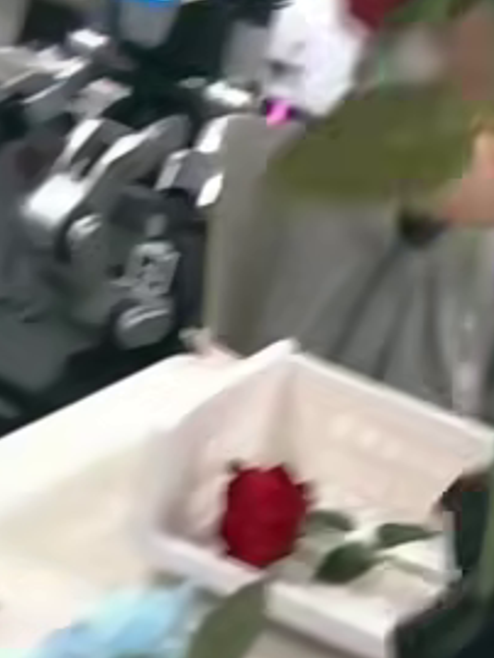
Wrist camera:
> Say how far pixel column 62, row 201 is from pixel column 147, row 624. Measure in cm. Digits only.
191.8
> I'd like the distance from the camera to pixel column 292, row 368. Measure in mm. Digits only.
863
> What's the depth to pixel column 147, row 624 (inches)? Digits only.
17.4
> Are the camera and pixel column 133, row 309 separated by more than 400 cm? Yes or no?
No.
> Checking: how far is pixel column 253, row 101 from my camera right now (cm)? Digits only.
234.1
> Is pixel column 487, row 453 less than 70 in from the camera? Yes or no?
Yes.
